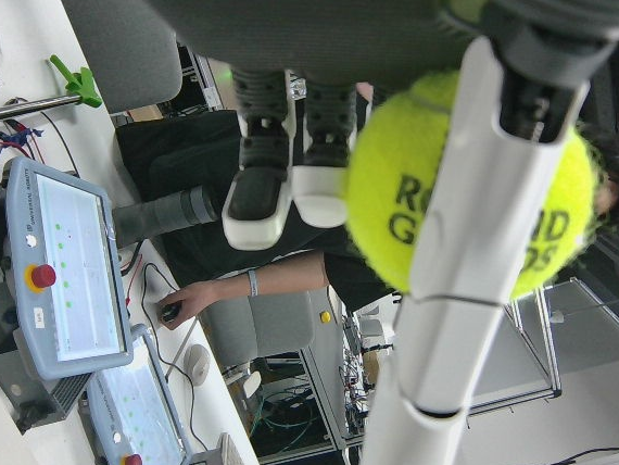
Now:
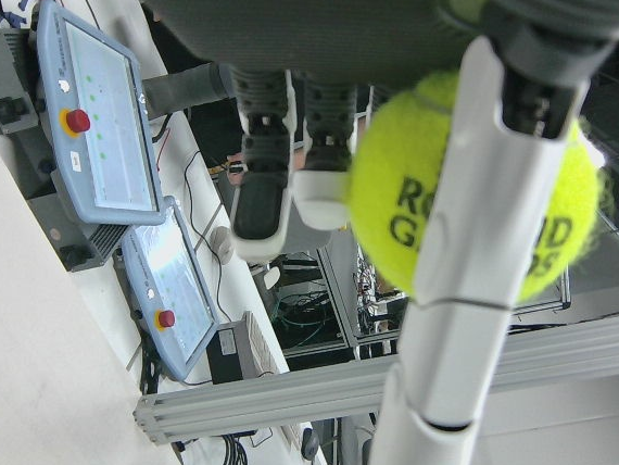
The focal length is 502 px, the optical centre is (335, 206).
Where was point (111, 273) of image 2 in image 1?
[75, 419]
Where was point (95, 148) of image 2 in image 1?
[60, 298]
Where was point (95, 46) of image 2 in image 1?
[65, 191]
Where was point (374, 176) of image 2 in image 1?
moved
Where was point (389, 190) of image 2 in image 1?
moved
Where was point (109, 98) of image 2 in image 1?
[78, 242]
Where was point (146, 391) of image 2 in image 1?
out of view
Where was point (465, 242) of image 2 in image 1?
moved
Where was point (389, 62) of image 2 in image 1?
on the gripper
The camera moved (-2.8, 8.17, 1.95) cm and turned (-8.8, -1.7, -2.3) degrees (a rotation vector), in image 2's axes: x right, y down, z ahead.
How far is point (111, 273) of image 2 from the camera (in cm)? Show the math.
In image 1: (75, 419)
Lens distortion: small
With the camera's turn undone = (75, 419) rotated by (8.8, 1.7, 2.3) degrees = (99, 321)
Disparity in y = 321 - 273 = 48 px
Pixels from centre = 321 - 206 = 115 px
Depth = (focal length * move down - pixels from centre * move ahead) / disparity = (502 * 8.17 - 115 * 1.95) / 48 = (4101.34 - 224.25) / 48 = 3877.09 / 48 = 80.8 cm
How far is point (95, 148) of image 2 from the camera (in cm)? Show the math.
In image 1: (60, 298)
Lens distortion: small
With the camera's turn undone = (60, 298) rotated by (8.8, 1.7, 2.3) degrees = (81, 209)
Disparity in y = 209 - 148 = 61 px
Pixels from centre = 209 - 206 = 3 px
Depth = (focal length * move down - pixels from centre * move ahead) / disparity = (502 * 8.17 - 3 * 1.95) / 61 = (4101.34 - 5.85) / 61 = 4095.49 / 61 = 67.1 cm
